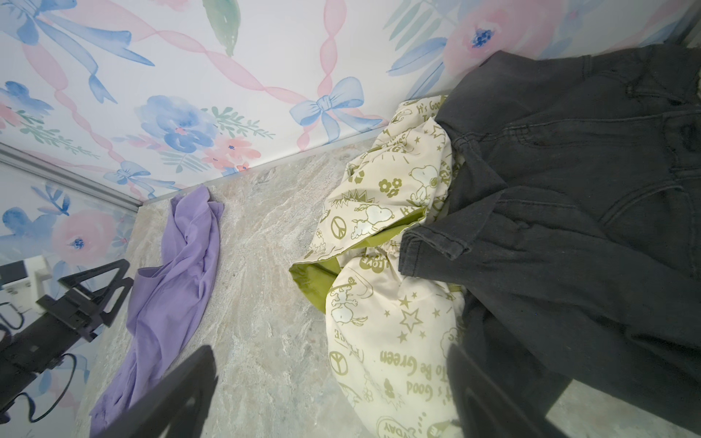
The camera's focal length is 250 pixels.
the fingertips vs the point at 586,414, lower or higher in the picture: higher
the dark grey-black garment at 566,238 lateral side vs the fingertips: right
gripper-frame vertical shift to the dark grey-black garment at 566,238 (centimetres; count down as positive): 4.1
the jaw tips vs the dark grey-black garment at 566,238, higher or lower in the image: lower
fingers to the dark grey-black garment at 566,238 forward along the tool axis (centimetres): 15.1
